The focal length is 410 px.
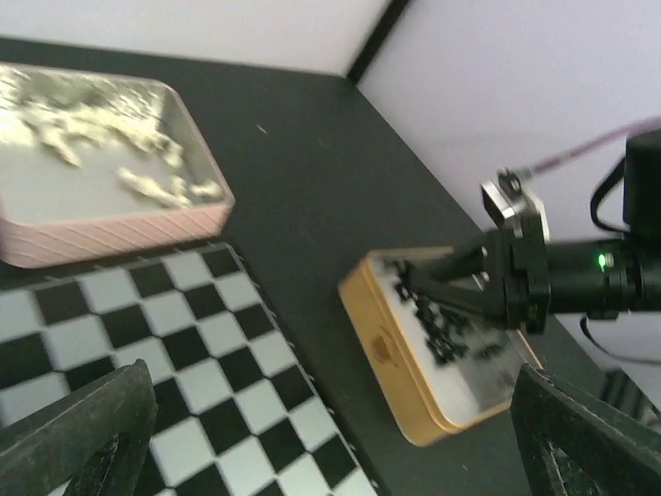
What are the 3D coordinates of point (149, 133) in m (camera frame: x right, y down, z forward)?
(-0.192, -0.122, 0.420)

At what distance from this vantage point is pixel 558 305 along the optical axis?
0.943ft

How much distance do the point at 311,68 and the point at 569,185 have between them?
19.72 inches

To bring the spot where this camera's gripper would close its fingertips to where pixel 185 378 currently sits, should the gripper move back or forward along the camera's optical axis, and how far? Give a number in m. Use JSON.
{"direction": "forward", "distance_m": 0.193}

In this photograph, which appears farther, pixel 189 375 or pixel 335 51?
pixel 335 51

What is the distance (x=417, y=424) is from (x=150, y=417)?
12.19 inches

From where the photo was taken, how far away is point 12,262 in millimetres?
288

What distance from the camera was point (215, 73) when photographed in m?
0.584

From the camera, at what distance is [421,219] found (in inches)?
24.42

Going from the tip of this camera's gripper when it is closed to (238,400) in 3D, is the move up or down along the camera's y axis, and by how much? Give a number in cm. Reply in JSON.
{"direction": "down", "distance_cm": 7.8}

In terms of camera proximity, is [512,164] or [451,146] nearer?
[512,164]

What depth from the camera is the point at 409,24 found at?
29.59 inches

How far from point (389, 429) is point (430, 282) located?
0.144 m

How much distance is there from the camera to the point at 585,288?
27.6 cm

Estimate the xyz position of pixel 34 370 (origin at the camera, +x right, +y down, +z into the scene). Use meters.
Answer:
(-0.184, 0.074, 0.246)

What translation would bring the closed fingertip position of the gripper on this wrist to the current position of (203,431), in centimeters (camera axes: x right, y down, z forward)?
(-8.8, 9.0, 17.8)

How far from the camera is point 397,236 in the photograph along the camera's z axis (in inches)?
22.07

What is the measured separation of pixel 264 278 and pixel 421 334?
19.3cm

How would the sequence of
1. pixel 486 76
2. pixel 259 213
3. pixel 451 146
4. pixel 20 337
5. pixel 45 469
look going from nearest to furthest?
1. pixel 45 469
2. pixel 20 337
3. pixel 259 213
4. pixel 486 76
5. pixel 451 146

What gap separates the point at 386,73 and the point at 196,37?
386mm

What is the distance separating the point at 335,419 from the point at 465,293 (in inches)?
5.72

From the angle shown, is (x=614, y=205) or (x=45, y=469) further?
(x=614, y=205)

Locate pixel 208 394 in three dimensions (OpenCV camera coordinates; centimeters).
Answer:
(-9.0, 10.3, 29.0)

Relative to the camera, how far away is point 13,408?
0.231 meters

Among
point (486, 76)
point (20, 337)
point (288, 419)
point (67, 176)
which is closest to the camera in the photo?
point (20, 337)

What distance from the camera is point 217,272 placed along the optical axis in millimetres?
357

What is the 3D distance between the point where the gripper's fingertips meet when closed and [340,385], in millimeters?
288
